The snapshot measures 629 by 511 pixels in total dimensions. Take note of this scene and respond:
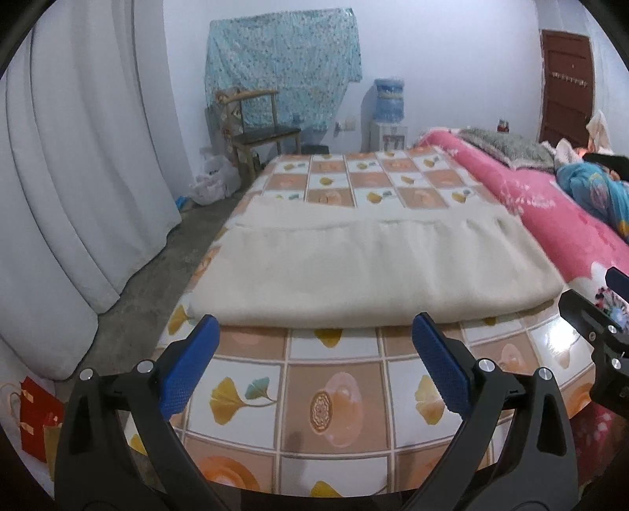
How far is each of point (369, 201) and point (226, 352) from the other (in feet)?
1.25

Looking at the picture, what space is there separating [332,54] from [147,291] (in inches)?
84.91

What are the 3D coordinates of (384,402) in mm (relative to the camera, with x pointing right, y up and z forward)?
(65, -143, 189)

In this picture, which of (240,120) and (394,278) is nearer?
(394,278)

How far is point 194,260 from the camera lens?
114.8 centimetres

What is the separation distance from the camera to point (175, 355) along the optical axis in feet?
0.24

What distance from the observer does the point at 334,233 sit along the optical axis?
1.071ft

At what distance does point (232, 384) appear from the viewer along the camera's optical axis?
0.21 metres

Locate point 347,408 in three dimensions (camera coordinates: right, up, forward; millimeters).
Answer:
(30, -146, 189)

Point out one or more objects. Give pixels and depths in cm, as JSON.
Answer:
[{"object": "tile-patterned bed cover", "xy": [334, 409], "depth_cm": 18.9}, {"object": "cream fleece garment", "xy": [365, 271], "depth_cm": 27.1}]

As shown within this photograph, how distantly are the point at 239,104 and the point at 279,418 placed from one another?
208.5 centimetres

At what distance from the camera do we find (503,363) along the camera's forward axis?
0.19 m

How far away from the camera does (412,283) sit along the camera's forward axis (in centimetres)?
24.8

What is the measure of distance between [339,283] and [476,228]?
8.95 inches

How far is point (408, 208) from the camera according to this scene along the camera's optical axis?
0.45 meters

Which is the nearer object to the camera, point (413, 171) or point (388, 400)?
point (388, 400)

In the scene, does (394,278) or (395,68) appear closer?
(394,278)

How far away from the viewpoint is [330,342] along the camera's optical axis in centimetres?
24.7
